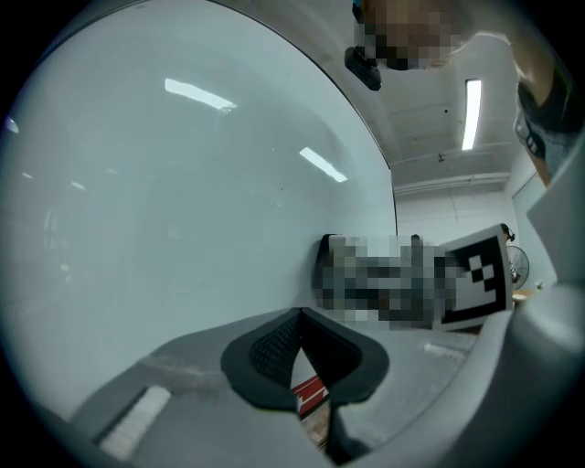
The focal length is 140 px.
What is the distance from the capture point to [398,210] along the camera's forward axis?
2.638 m
